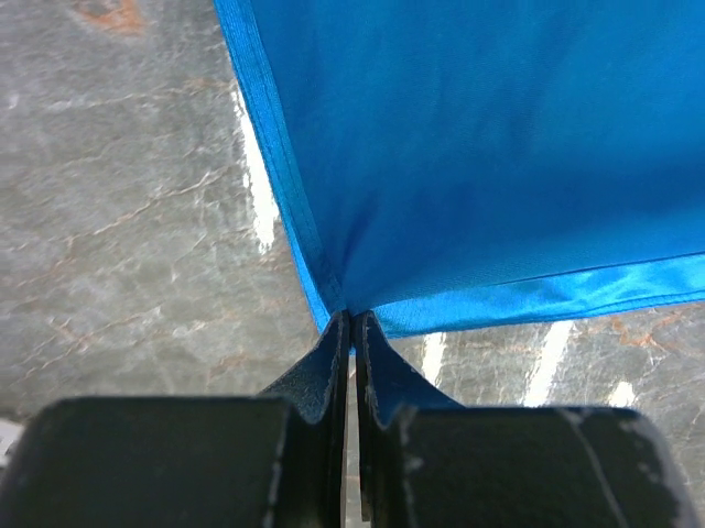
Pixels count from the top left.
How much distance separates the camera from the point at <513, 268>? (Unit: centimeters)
Approximately 18.1 centimeters

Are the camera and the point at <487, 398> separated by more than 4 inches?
Yes

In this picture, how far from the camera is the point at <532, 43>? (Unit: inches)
Approximately 5.4 inches

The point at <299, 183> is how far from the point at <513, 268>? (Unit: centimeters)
Approximately 9.5 centimeters

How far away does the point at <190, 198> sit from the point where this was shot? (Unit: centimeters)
Approximately 16.0 centimeters

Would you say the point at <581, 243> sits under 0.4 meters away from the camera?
Yes

